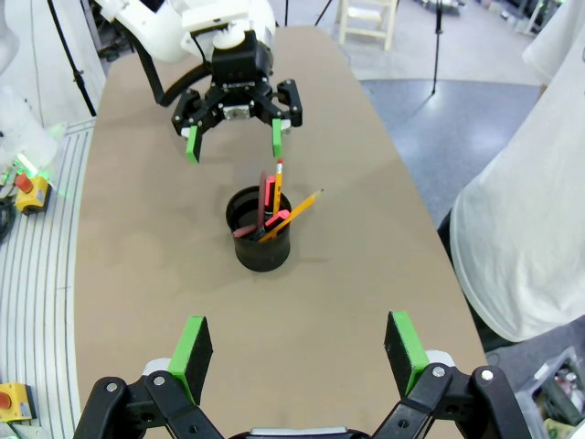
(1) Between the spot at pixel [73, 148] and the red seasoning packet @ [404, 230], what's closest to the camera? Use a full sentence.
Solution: I'd need a view that shows the red seasoning packet, and this one doesn't.
(2) Point to any pens, then give the depth in centimetres.
Solution: [277, 217], 40.0 cm
(3) i need the depth for the spot at pixel [520, 314]
Use centimetres. Use a full sentence.
Solution: The camera is separated from the spot at pixel [520, 314] by 49.9 cm.
